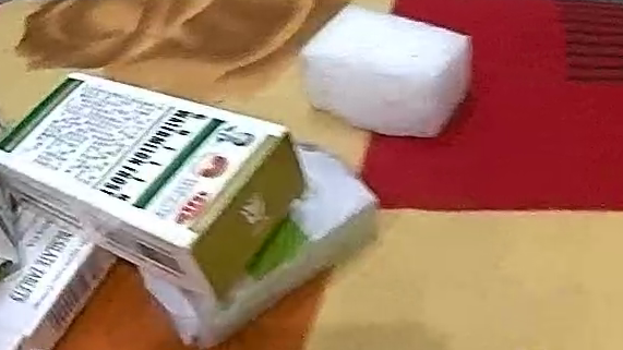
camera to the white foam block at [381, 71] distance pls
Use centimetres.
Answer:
25.2 cm
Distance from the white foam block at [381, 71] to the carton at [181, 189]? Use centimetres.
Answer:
10.1 cm
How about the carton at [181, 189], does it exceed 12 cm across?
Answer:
no
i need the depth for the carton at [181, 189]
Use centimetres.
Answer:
19.1 cm
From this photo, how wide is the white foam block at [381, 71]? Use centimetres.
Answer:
6.6 cm
